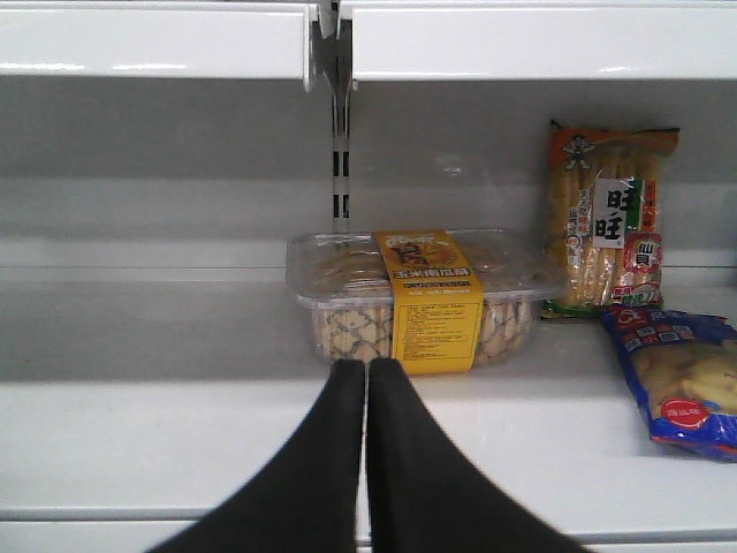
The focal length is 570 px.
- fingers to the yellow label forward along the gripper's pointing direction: 31.1 centimeters.
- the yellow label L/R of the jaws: Right.
